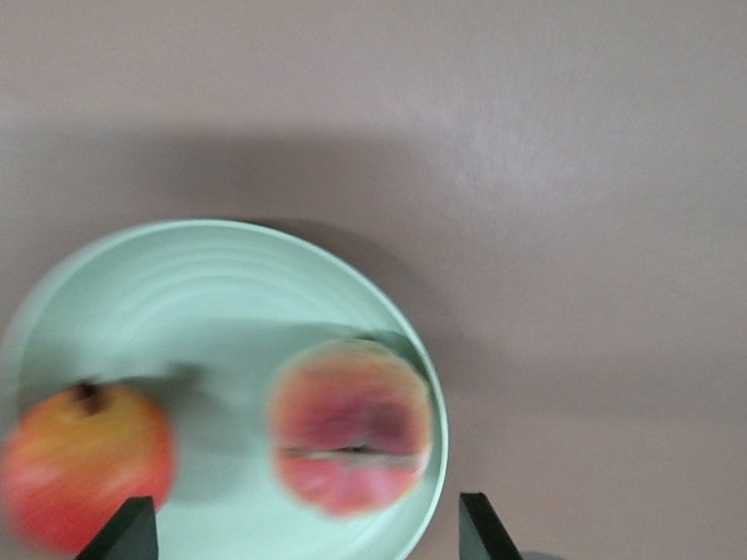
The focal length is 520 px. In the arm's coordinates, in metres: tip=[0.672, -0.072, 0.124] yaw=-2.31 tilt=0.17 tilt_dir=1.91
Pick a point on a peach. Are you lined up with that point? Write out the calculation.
Peach: pixel (348, 407)
Going straight down, the gripper lands at: (327, 417)
Offset right in the picture ≈ 0.009 m
Offset up in the picture ≈ 0.004 m
Picture right, in the arm's axes = (cos(yaw), sin(yaw)) = (cos(-2.31), sin(-2.31)) = (-0.674, -0.739)
Picture up, in the arm's axes = (-sin(yaw), cos(yaw)) = (0.739, -0.674)
Move = offset right * picture right + offset up * picture up = 0.009 * (-0.674, -0.739) + 0.004 * (0.739, -0.674) = (-0.003, -0.009) m
New position = tip + move = (0.672, -0.072) + (-0.003, -0.009) = (0.669, -0.081) m
Distance to move = sqrt((-0.003)^2 + (-0.009)^2) = 0.009 m
Lined up (within 0.02 m)? 0.009 < 0.02, so yes
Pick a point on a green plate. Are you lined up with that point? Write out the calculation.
Green plate: pixel (189, 309)
Going straight down, the gripper lands at: (327, 417)
Offset right in the picture ≈ -0.078 m
Offset up in the picture ≈ 0.033 m
Picture right, in the arm's axes = (cos(yaw), sin(yaw)) = (cos(-2.31), sin(-2.31)) = (-0.674, -0.739)
Picture up, in the arm's axes = (-sin(yaw), cos(yaw)) = (0.739, -0.674)
Move = offset right * picture right + offset up * picture up = -0.078 * (-0.674, -0.739) + 0.033 * (0.739, -0.674) = (0.077, 0.035) m
New position = tip + move = (0.672, -0.072) + (0.077, 0.035) = (0.749, -0.037) m
Distance to move = sqrt(0.077^2 + 0.035^2) = 0.085 m
Lined up (within 0.02 m)? 0.085 >= 0.02, so no
